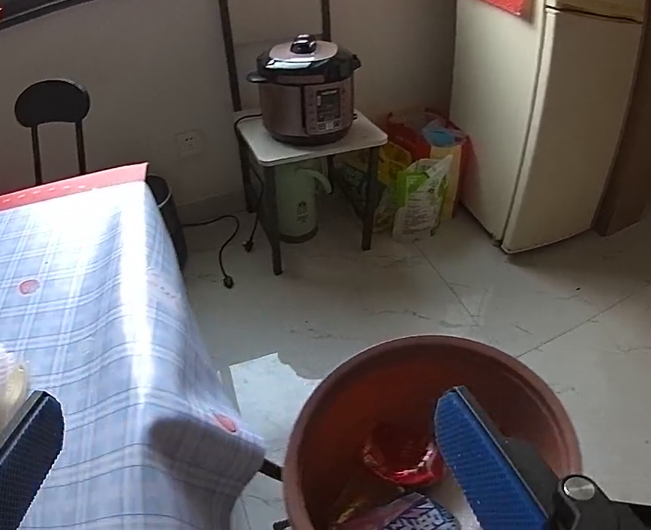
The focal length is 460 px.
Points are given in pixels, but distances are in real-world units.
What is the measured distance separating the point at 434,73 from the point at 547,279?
87.4cm

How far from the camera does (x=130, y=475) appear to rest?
0.262 meters

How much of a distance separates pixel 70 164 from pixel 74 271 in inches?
43.76

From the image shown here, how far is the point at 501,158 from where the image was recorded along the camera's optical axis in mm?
1439

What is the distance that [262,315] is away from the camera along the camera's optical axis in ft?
4.509

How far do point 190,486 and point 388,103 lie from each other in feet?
5.341

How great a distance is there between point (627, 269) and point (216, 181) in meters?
1.625

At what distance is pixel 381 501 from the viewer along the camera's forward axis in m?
0.409

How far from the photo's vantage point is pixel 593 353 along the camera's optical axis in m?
1.252

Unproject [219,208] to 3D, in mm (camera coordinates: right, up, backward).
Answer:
(-399, 215, -1707)

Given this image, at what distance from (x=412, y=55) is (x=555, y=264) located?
0.918 m

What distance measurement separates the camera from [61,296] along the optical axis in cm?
43.6

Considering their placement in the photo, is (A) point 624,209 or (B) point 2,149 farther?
(A) point 624,209

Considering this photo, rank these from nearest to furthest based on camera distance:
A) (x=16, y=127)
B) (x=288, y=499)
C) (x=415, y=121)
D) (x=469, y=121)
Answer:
(x=288, y=499) → (x=16, y=127) → (x=469, y=121) → (x=415, y=121)

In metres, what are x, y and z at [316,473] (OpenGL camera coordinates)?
(-0.003, -0.183, -0.380)

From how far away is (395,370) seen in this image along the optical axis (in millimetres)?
434

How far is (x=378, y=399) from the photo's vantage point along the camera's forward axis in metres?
0.440

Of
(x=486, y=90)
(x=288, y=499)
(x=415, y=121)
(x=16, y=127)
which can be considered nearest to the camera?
(x=288, y=499)

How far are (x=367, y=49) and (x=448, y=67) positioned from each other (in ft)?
1.203

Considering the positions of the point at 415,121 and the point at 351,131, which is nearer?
the point at 351,131

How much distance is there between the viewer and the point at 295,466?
340 millimetres

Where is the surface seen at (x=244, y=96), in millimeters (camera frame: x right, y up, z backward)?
(-258, 567, -1465)

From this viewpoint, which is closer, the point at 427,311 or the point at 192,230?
the point at 427,311
